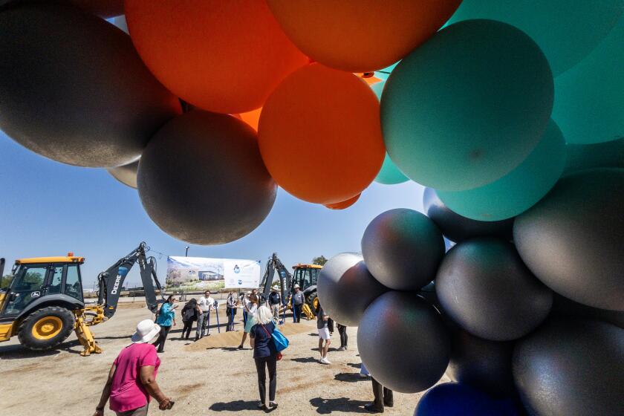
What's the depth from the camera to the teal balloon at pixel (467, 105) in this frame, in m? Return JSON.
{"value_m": 0.55}
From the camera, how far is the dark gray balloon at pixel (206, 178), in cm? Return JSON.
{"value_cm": 64}
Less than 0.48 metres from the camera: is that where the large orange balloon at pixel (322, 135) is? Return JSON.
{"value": false}
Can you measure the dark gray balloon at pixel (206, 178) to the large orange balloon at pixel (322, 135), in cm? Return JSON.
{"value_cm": 23}
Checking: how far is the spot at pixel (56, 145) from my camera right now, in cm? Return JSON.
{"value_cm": 61}
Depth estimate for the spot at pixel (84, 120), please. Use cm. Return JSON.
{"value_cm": 60}
